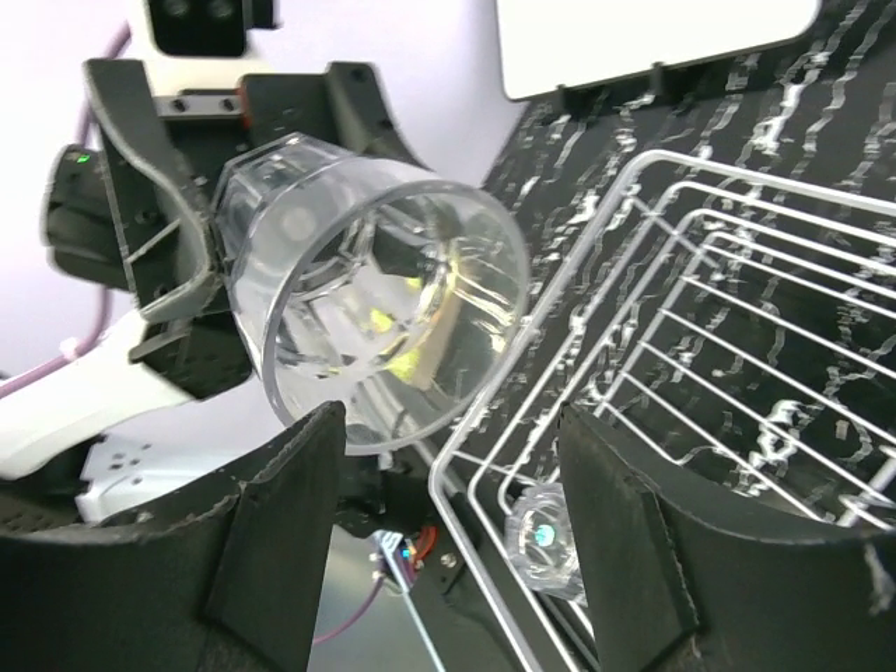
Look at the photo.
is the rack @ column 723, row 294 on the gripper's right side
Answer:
yes
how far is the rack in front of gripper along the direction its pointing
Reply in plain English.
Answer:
Still 0.223 metres.
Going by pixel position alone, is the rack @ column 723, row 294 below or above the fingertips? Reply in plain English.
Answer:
In the picture, the rack @ column 723, row 294 is above the fingertips.
